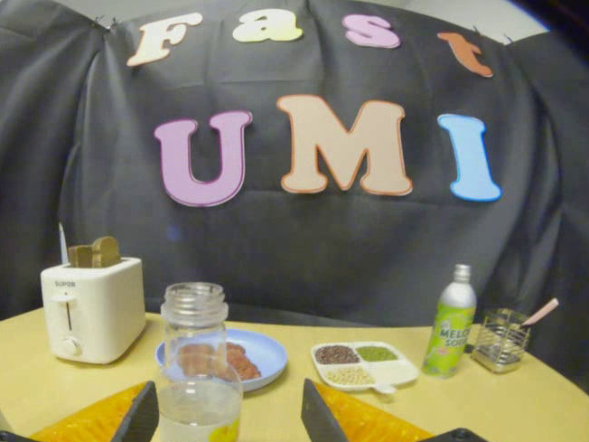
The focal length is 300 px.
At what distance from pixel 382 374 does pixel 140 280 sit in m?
0.48

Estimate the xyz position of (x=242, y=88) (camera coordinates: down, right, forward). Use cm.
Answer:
(-47.4, -13.4, 81.6)

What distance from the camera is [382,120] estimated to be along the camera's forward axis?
753mm

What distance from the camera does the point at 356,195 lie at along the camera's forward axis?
2.453 feet

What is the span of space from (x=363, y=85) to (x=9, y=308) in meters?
1.38

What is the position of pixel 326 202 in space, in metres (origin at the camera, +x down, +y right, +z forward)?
(-0.054, 0.083, 0.757)

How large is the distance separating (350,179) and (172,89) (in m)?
0.67

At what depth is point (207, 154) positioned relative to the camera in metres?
0.82

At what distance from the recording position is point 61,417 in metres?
0.19

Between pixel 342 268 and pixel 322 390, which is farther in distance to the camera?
pixel 342 268

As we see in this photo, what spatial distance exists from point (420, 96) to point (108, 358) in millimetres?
1035

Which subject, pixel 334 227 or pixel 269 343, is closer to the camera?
pixel 269 343

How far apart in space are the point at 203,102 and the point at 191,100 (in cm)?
4.6

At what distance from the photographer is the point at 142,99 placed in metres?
0.88

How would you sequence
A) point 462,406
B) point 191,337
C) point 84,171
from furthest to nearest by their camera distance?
1. point 84,171
2. point 462,406
3. point 191,337

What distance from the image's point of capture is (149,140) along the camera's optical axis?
861 millimetres

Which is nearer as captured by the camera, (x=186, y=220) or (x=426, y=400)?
(x=426, y=400)

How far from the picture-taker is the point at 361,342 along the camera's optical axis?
1.582ft

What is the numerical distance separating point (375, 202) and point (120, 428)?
2.422 feet

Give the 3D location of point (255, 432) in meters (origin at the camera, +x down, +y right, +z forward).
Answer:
(0.257, -0.031, 0.238)

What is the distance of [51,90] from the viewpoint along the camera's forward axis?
0.77 meters

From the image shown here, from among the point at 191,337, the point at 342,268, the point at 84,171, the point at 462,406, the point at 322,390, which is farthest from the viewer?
the point at 84,171

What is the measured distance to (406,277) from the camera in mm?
715
